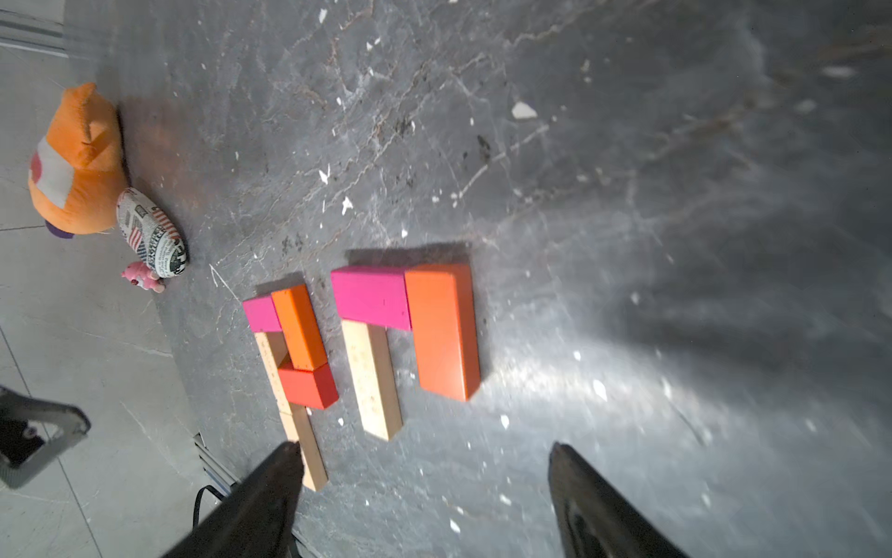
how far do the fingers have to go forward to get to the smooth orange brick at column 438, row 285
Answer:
6.5 cm
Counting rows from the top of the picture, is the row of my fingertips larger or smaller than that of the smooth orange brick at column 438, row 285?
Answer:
larger
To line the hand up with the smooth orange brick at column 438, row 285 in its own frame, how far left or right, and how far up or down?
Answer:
right by 0.3 cm, up by 2.1 cm
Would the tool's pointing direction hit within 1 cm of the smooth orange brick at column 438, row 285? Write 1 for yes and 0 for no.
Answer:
0
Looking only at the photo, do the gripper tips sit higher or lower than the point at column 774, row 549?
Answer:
higher
